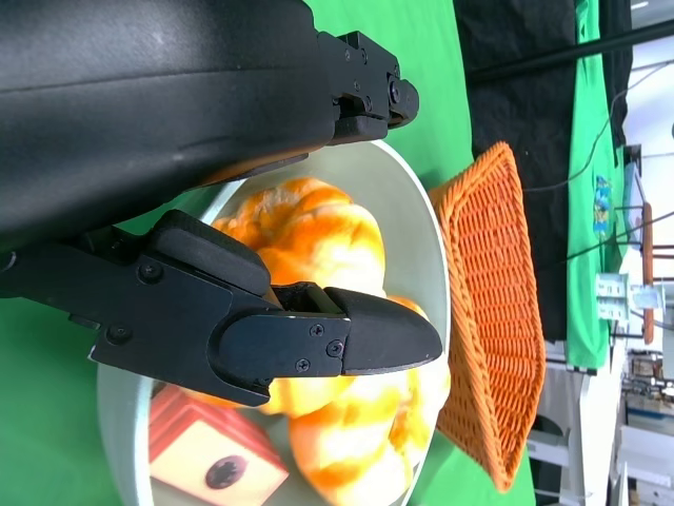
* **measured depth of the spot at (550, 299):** 912 millimetres
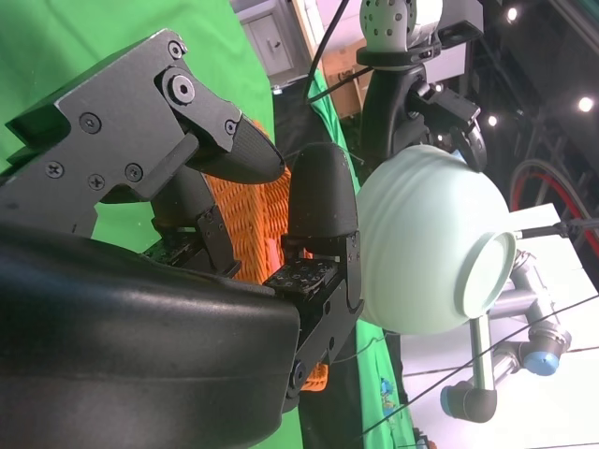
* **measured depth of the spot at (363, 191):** 329 millimetres
